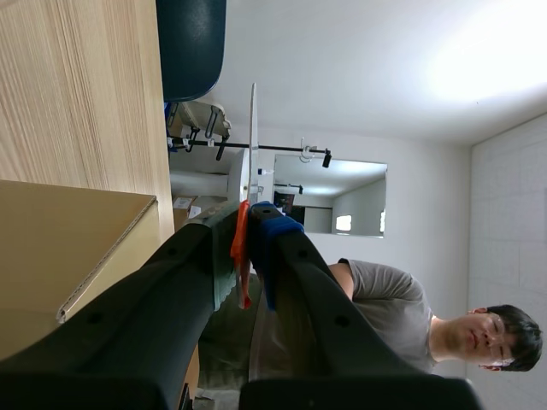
Between point [288, 293] and point [352, 79], the lens is nearest to point [288, 293].
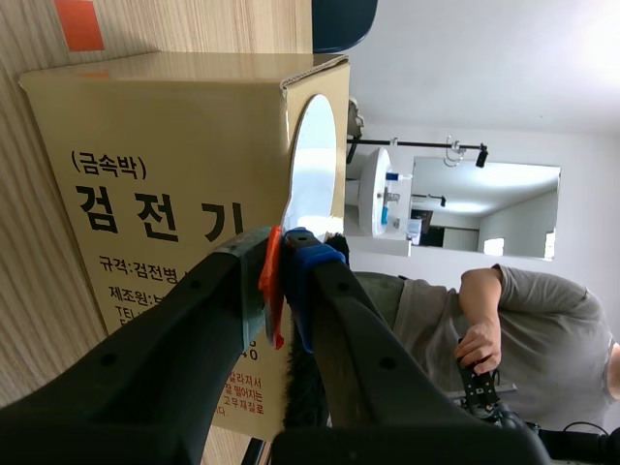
Between point [560, 130] and point [532, 324], the lens is nearest to point [532, 324].
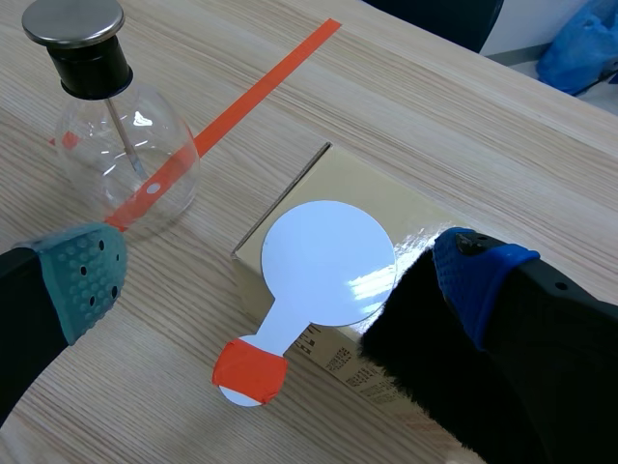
Between point [530, 292] and point [196, 54], the lens is nearest to point [530, 292].
